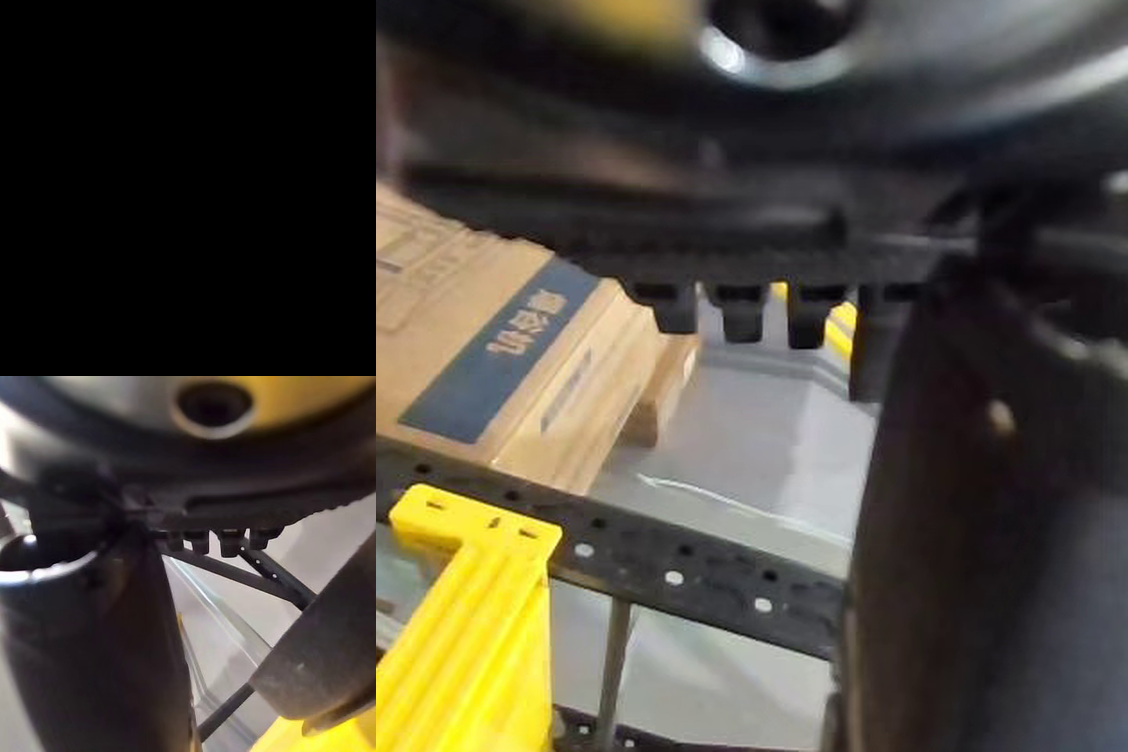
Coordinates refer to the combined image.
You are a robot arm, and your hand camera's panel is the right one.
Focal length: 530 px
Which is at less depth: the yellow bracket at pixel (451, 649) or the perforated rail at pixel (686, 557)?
The yellow bracket sits closer.
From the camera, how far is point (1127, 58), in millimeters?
It's about 42 millimeters away.
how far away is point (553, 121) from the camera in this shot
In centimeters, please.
Close to 5 centimeters.
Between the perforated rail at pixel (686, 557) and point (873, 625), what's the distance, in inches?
About 12 inches.
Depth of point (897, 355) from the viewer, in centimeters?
Approximately 6 centimeters.
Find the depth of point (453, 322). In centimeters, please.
It's about 59 centimeters away.
